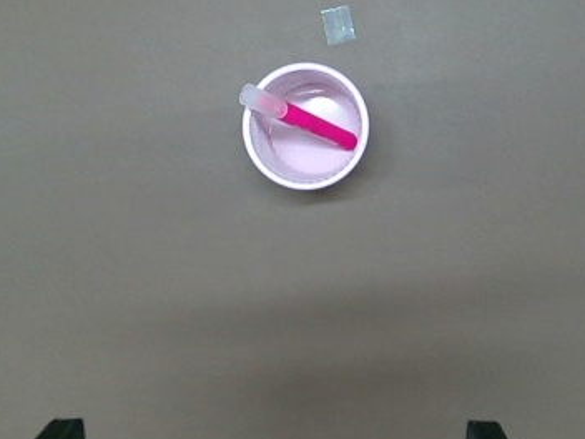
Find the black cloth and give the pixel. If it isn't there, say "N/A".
N/A
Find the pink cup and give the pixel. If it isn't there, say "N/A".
(283,173)
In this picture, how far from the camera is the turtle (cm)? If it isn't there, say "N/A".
N/A
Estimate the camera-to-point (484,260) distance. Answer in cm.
54.0
